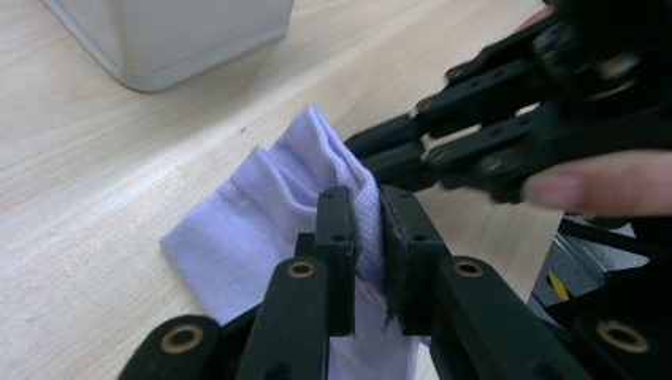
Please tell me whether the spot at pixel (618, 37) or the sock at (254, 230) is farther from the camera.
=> The sock at (254, 230)
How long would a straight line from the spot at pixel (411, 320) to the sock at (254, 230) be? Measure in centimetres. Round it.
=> Approx. 9cm
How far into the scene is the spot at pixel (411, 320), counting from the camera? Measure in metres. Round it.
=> Approx. 0.07m
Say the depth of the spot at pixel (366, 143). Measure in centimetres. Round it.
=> Approx. 17cm
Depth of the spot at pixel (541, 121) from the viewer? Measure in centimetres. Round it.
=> Approx. 13cm
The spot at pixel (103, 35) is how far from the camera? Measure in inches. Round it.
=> Approx. 6in
